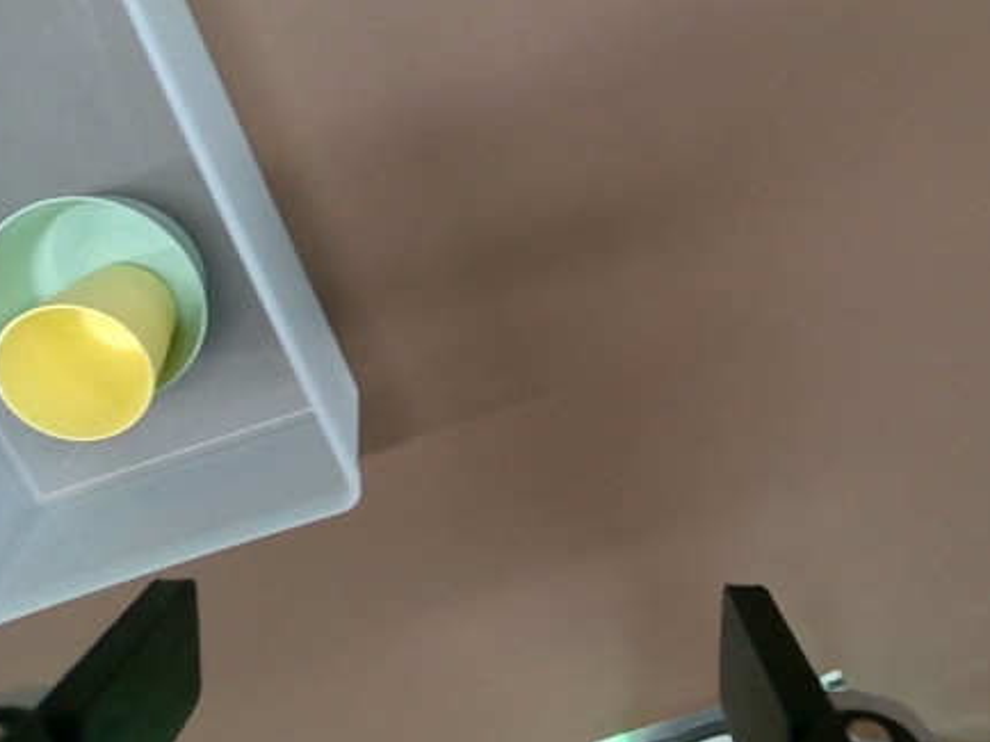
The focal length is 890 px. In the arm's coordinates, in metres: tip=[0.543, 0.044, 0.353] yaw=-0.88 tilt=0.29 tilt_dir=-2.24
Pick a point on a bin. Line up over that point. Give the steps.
Bin: at (238, 220)
Going straight down, the gripper lands at: (459, 137)
Gap right in the picture ≈ -0.104 m
Gap up in the picture ≈ -0.011 m
Picture right, in the arm's axes = (cos(yaw), sin(yaw)) = (cos(-0.88), sin(-0.88)) = (0.637, -0.771)
Picture up, in the arm's axes = (-sin(yaw), cos(yaw)) = (0.771, 0.637)
Move = gap right × picture right + gap up × picture up = -0.104 × (0.637, -0.771) + (-0.011) × (0.771, 0.637) = (-0.075, 0.073) m
New position = tip + move = (0.543, 0.044) + (-0.075, 0.073) = (0.468, 0.117) m
Length of the move = √((-0.075)² + 0.073²) = 0.105 m
Lined up before the move (within 0.02 m)? 0.105 ≥ 0.02, so no
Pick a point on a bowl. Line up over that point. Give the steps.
Bowl: at (58, 247)
Going straight down, the gripper lands at: (459, 137)
Gap right in the picture ≈ -0.234 m
Gap up in the picture ≈ -0.053 m
Picture right, in the arm's axes = (cos(yaw), sin(yaw)) = (cos(-0.88), sin(-0.88)) = (0.637, -0.771)
Picture up, in the arm's axes = (-sin(yaw), cos(yaw)) = (0.771, 0.637)
Move = gap right × picture right + gap up × picture up = -0.234 × (0.637, -0.771) + (-0.053) × (0.771, 0.637) = (-0.190, 0.147) m
New position = tip + move = (0.543, 0.044) + (-0.190, 0.147) = (0.353, 0.191) m
Length of the move = √((-0.190)² + 0.147²) = 0.240 m
Lined up before the move (within 0.02 m)? 0.240 ≥ 0.02, so no
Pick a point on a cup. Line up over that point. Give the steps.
Cup: at (80, 364)
Going straight down, the gripper lands at: (459, 137)
Gap right in the picture ≈ -0.201 m
Gap up in the picture ≈ -0.093 m
Picture right, in the arm's axes = (cos(yaw), sin(yaw)) = (cos(-0.88), sin(-0.88)) = (0.637, -0.771)
Picture up, in the arm's axes = (-sin(yaw), cos(yaw)) = (0.771, 0.637)
Move = gap right × picture right + gap up × picture up = -0.201 × (0.637, -0.771) + (-0.093) × (0.771, 0.637) = (-0.200, 0.096) m
New position = tip + move = (0.543, 0.044) + (-0.200, 0.096) = (0.343, 0.140) m
Length of the move = √((-0.200)² + 0.096²) = 0.222 m
Lined up before the move (within 0.02 m)? 0.222 ≥ 0.02, so no
